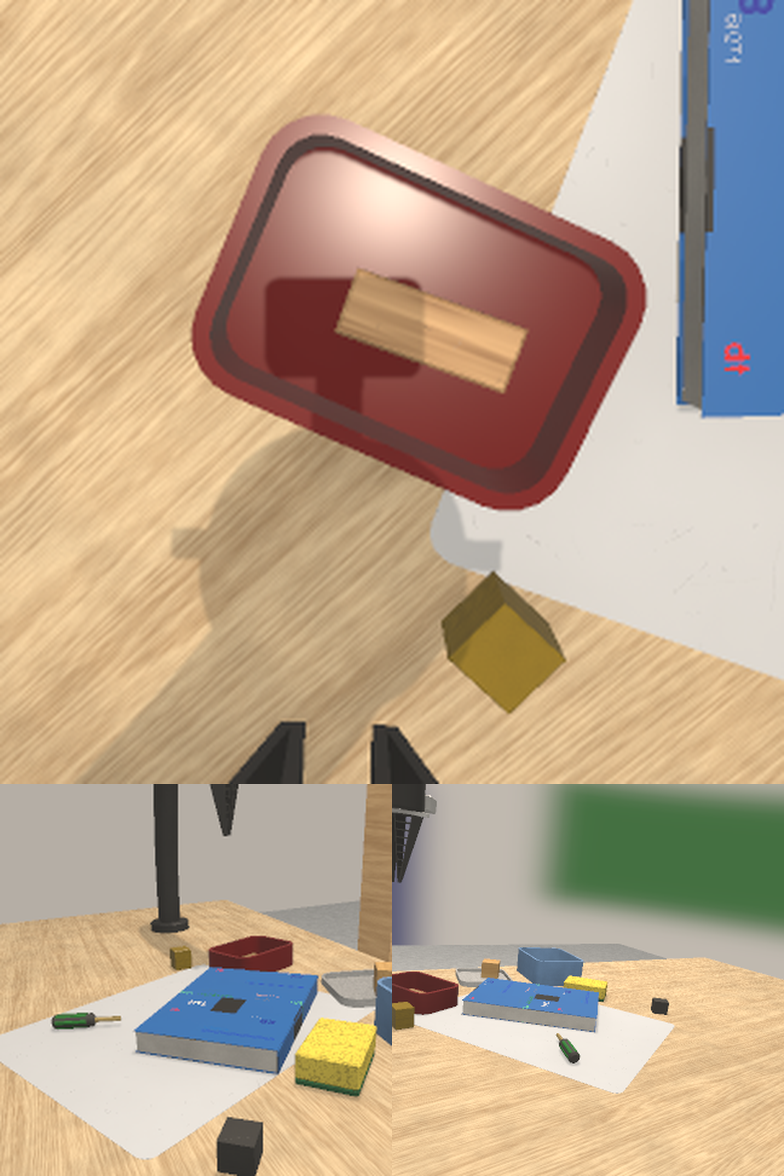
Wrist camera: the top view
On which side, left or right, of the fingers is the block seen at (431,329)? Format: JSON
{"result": "right"}
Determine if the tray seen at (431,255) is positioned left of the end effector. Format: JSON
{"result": false}
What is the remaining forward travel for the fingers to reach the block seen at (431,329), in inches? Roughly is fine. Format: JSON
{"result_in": 8}
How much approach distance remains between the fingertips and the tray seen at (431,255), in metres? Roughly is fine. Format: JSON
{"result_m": 0.21}
